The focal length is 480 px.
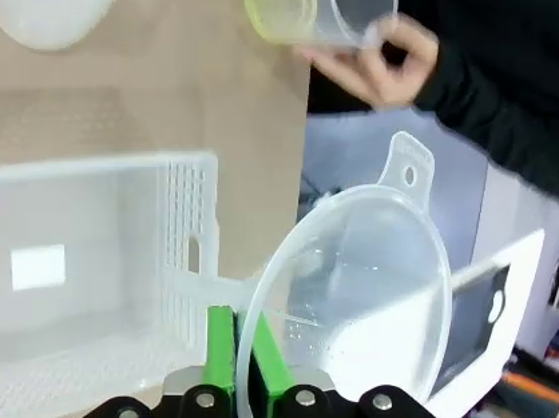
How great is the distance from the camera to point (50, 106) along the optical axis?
36.6 centimetres

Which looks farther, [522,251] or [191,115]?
[522,251]

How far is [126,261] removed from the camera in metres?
0.45

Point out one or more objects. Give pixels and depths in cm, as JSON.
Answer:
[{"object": "funnel", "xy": [356, 294], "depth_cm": 20.7}]

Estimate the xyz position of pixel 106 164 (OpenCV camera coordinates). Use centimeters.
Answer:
(-13.4, -3.5, 35.8)

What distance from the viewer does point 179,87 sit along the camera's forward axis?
0.45 meters

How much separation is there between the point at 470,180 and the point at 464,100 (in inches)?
124.73

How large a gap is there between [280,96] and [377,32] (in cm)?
17.3

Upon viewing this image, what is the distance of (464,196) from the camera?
11.040 ft

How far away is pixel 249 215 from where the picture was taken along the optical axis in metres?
0.55

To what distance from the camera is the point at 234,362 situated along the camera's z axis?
0.398 ft

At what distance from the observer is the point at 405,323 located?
0.20 metres

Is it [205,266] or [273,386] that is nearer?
[273,386]

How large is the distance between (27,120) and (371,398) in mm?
357

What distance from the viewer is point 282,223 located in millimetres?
592

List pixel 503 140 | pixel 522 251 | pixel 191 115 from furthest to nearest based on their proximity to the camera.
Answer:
pixel 522 251, pixel 503 140, pixel 191 115

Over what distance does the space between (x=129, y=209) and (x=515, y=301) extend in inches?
56.05

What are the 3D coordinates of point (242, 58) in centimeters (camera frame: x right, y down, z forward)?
(-3.6, -15.9, 49.2)
